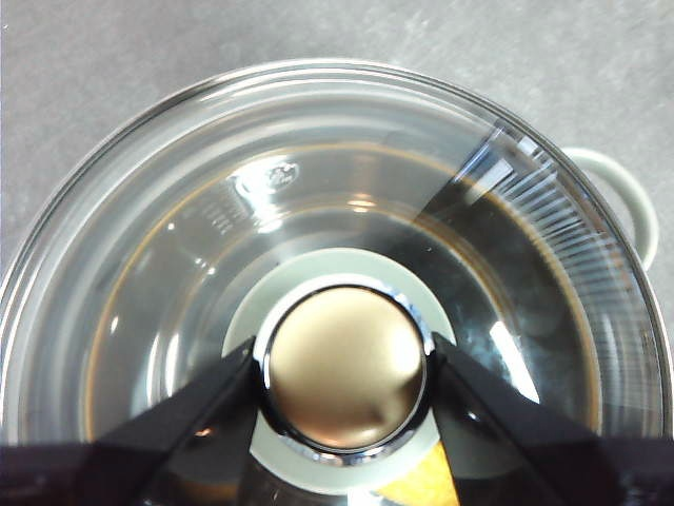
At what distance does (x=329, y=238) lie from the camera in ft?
0.57

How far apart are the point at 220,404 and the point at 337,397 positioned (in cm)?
2.8

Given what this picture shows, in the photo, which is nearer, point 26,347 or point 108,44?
point 26,347

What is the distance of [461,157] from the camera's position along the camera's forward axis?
0.17m

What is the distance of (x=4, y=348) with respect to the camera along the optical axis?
13.6 cm

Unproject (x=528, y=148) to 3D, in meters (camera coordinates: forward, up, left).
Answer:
(0.159, 0.035, -0.061)

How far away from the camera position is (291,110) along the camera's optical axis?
0.16 m

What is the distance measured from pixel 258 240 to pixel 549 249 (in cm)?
10.2

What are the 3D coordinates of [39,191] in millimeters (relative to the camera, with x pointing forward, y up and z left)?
(349, 45, 222)

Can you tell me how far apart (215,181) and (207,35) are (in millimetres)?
266

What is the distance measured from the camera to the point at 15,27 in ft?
1.24

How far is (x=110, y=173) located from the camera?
5.75 inches

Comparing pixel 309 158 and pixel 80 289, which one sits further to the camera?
pixel 309 158

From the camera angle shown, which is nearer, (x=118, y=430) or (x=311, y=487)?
(x=118, y=430)

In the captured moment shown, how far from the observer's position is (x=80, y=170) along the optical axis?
0.14m

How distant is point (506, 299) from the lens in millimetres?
172

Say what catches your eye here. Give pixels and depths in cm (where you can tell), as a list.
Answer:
- lid (212,265)
- corn (423,488): 13.0 cm

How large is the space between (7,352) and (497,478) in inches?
5.26
